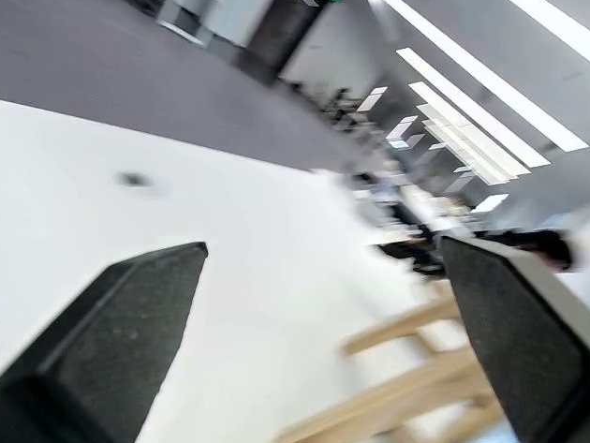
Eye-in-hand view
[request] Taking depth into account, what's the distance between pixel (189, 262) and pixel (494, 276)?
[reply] About 8.6 centimeters
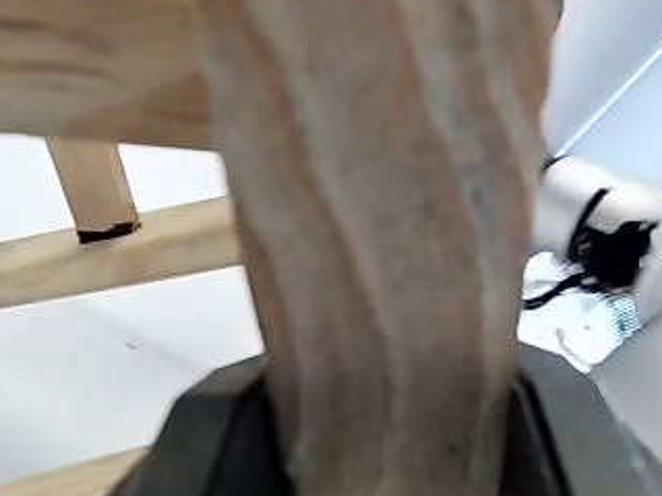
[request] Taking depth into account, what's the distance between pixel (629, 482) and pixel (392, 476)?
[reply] About 3.0 centimeters
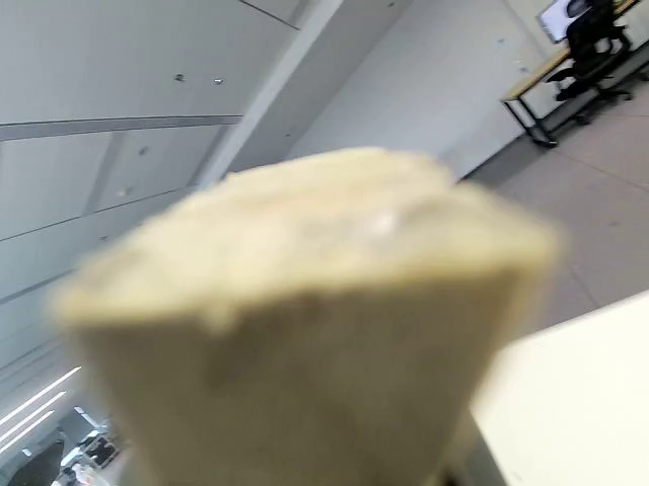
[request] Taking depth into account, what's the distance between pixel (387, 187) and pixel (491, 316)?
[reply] About 3.4 centimeters
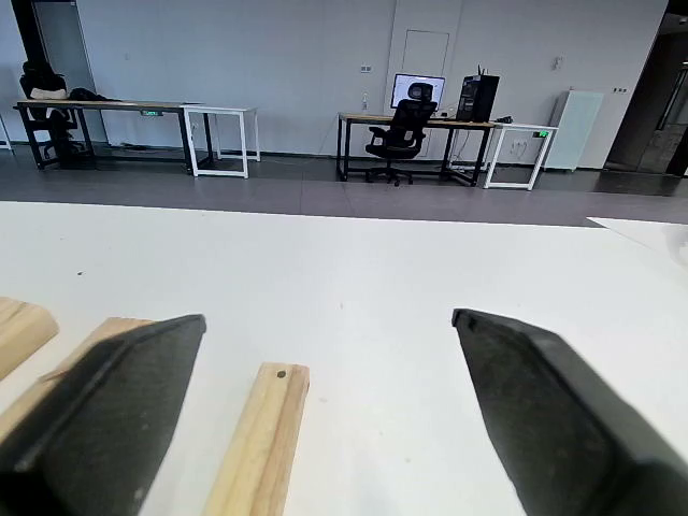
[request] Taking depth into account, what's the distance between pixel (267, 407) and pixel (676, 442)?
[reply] About 19.5 centimeters
